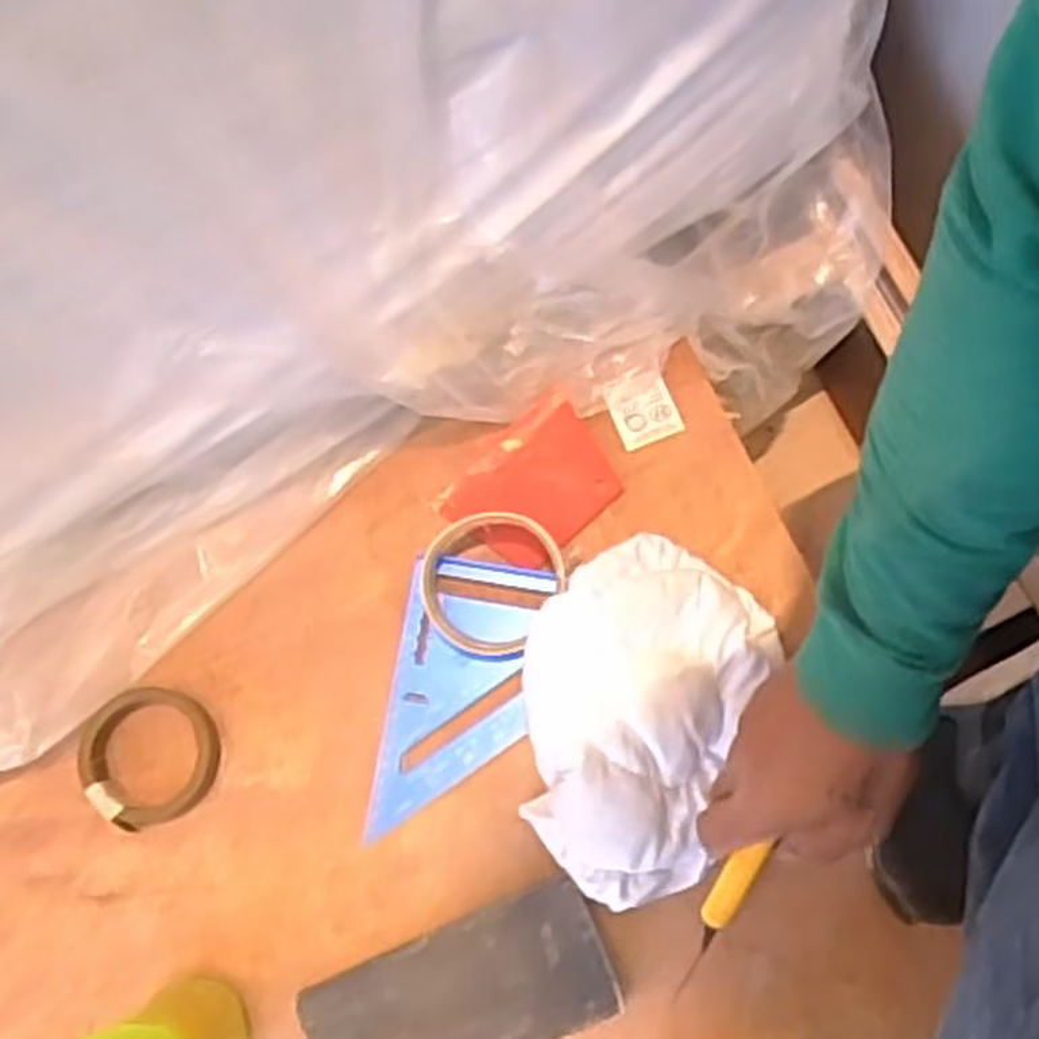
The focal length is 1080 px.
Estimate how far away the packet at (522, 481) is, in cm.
69.5
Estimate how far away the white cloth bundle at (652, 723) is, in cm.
63.2
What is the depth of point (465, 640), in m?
0.628
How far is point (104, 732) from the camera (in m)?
0.647
